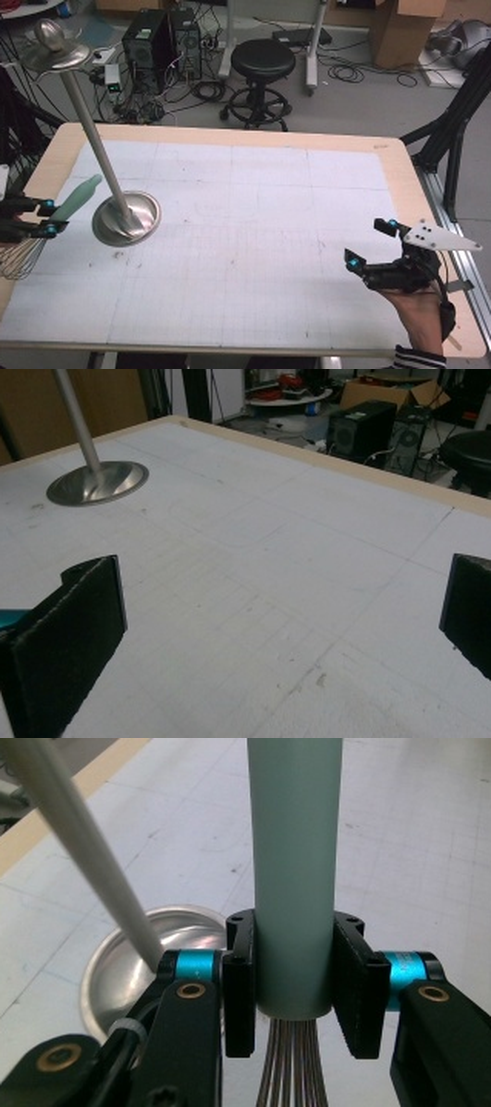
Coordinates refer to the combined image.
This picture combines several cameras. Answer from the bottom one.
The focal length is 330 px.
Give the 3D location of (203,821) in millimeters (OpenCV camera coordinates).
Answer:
(-51, -123, 410)

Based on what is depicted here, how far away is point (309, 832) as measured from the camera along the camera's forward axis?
84 mm

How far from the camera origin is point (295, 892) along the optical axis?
0.288 feet

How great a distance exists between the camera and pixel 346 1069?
23.9 centimetres

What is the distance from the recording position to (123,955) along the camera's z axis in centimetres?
30.9

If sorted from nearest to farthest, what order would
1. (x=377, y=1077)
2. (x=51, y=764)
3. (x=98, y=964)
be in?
(x=51, y=764) < (x=377, y=1077) < (x=98, y=964)

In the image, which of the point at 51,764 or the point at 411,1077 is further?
the point at 51,764

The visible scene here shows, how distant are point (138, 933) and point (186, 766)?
34.6cm

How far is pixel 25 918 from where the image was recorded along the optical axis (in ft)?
1.14

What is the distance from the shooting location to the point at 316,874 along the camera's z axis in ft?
0.29

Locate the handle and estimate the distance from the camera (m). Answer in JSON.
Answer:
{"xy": [295, 877], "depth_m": 0.087}

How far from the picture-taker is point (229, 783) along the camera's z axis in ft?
1.48

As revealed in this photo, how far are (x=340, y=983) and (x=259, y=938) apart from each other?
2.5 cm

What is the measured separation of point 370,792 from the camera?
41.5 centimetres

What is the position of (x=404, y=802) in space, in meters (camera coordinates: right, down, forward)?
(0.196, -0.148, 0.400)

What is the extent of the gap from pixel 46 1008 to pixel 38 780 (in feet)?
0.72

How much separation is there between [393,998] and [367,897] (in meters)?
0.27

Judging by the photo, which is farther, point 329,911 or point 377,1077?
point 377,1077
